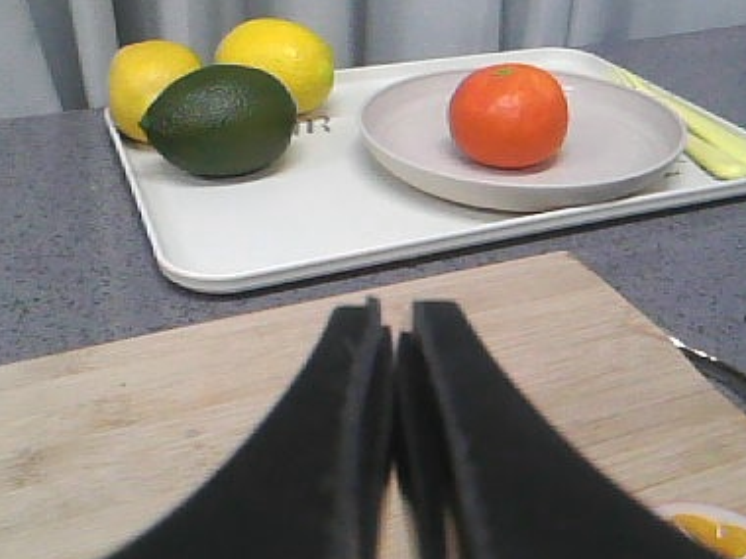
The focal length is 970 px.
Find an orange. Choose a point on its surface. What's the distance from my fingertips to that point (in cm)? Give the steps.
Where the fingertips would meet: at (390, 419), depth ≈ 11.6 cm
Orange: at (507, 106), depth ≈ 54.3 cm
Forward = object depth − fingertip depth = 54.3 − 11.6 = 42.7 cm
Right of the fingertips ≈ 6.4 cm
Down from the fingertips ≈ -5.4 cm
Total distance = √(forward² + right² + down²) = √(42.7² + 6.4² + (-5.4)²) = 43.5 cm
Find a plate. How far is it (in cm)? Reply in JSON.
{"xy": [625, 136], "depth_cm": 62.0}
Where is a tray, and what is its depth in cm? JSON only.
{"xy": [324, 212], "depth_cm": 52.3}
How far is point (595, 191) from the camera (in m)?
0.506
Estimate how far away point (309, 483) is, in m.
0.074
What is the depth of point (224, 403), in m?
0.353
